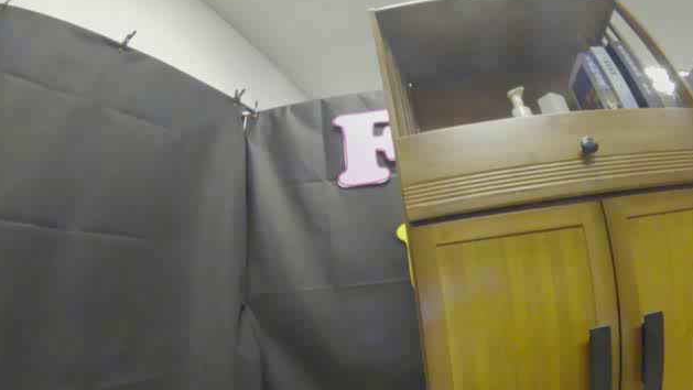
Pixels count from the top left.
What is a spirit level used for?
It is used to check whether a surface is perfectly horizontal or vertical.
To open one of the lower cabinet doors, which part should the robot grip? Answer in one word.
Handle
What distance is the point at (311,275) from the camera at? In centimetres, please.
109.0 centimeters
How distant is the point at (339,188) from the shoe cabinet at pixel (576,302)? In centimetres, please.
88.5 centimeters
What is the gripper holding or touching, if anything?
Nothing that can be seen
For the log: distance between the point at (292,346) and the point at (545,165)? In centimetres, please.
97.3 centimeters
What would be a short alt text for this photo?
Wooden cabinet beside dark fabric curtains
how far apart the point at (578,365) and the point at (252,291)
In centimetres, please.
102.0 centimeters
